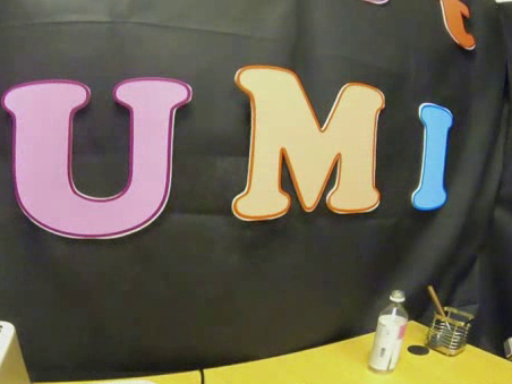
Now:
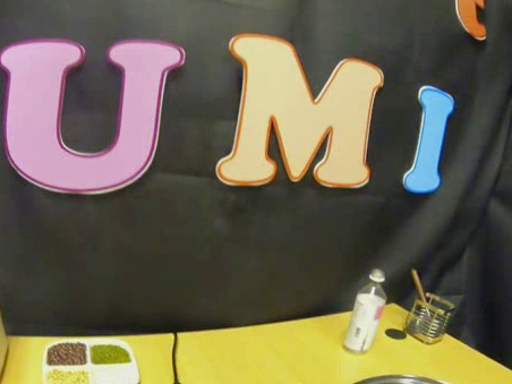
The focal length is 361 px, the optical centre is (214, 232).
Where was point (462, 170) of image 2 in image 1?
[466, 182]
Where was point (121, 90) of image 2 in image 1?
[130, 131]
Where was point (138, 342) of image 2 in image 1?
[166, 381]
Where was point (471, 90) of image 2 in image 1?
[467, 100]
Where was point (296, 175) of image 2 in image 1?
[309, 205]
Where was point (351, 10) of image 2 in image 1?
[347, 32]
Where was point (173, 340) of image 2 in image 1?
[200, 376]
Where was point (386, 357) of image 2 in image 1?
[412, 373]
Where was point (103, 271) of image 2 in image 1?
[125, 313]
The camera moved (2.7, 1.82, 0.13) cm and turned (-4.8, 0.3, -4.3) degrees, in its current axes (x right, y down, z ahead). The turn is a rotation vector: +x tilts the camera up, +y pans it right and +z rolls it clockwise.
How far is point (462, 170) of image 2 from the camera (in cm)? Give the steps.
Same point in image 1: (466, 182)
Lens distortion: too large to triangulate
Estimated depth ≈ 75.6 cm
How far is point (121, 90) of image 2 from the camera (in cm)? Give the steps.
Same point in image 1: (130, 131)
Lens distortion: too large to triangulate
Estimated depth ≈ 51.3 cm
